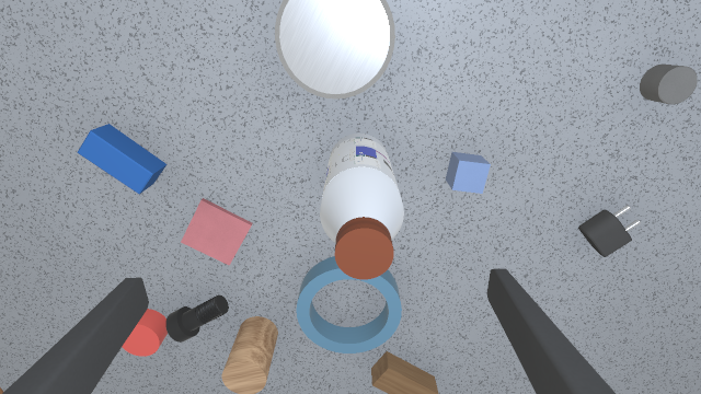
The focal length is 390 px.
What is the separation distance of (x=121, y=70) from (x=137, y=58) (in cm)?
1.8

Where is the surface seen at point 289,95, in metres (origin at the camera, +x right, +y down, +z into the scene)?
(-0.050, -0.083, 0.324)

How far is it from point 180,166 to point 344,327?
227 mm

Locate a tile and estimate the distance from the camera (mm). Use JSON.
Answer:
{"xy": [216, 232], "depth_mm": 366}

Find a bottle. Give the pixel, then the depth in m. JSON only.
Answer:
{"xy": [362, 206], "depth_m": 0.216}

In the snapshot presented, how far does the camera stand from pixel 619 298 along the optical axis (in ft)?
1.31

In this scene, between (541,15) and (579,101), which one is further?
(579,101)

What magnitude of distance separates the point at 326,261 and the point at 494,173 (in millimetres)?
173

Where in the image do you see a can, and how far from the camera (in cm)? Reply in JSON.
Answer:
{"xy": [334, 44], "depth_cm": 27.6}

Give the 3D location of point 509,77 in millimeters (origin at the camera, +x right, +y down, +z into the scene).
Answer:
(128, -97, 318)

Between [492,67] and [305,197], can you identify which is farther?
[305,197]

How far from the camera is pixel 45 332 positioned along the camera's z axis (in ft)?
1.37

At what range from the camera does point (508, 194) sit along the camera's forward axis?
14.02 inches

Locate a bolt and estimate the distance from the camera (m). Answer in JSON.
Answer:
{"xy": [193, 319], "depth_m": 0.380}

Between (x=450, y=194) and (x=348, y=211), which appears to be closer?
(x=348, y=211)

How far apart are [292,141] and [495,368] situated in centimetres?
33.0

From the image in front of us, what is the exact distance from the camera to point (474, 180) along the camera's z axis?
1.061ft

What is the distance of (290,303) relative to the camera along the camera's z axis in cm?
40.2

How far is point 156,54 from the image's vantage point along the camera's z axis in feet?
1.02

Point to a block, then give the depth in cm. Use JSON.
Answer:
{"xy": [467, 172], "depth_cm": 32.1}

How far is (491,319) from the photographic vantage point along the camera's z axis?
409 millimetres

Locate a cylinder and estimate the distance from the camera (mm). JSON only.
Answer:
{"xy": [251, 356], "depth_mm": 359}

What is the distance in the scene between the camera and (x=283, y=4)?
26.9cm
